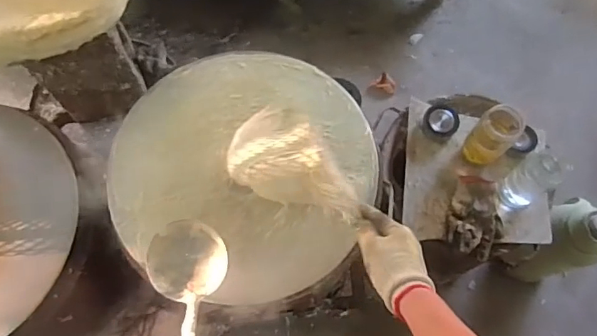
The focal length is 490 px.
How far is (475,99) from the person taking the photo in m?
1.122

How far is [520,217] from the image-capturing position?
100.5 centimetres

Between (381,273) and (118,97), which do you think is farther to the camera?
(118,97)

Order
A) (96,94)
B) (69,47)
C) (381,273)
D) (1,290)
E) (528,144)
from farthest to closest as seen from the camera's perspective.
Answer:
(96,94) → (528,144) → (69,47) → (1,290) → (381,273)

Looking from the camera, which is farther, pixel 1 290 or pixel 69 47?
pixel 69 47

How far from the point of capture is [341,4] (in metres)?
1.846

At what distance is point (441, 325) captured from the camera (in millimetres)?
510

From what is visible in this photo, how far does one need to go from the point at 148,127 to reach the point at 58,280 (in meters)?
0.253

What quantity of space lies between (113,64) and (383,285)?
0.775 meters

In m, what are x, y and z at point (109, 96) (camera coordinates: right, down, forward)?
(-0.453, -0.171, 1.169)

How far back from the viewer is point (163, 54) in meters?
1.236

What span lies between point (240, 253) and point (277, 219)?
70 millimetres

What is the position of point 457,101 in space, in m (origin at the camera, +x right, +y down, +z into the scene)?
(0.376, -0.159, 1.145)

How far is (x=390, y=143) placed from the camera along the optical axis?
1088mm

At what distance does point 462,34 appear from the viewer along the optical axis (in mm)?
1769

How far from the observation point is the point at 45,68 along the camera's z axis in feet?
3.254

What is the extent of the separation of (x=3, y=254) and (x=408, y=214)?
0.721 m

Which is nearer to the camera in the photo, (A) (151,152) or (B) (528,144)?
(A) (151,152)

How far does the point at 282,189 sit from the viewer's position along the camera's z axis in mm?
694

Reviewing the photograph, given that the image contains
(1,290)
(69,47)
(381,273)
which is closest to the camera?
(381,273)

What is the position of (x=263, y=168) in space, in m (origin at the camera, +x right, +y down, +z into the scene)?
(-0.050, 0.000, 0.694)

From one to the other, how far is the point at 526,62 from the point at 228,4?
1.075 m

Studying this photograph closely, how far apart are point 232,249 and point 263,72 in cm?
29.1
